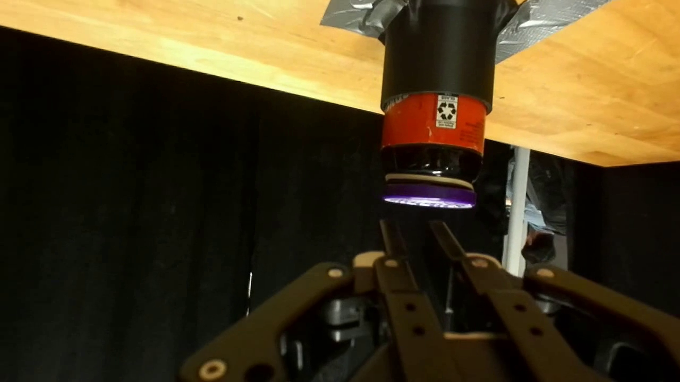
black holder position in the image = 438,53
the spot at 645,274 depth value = 735 mm
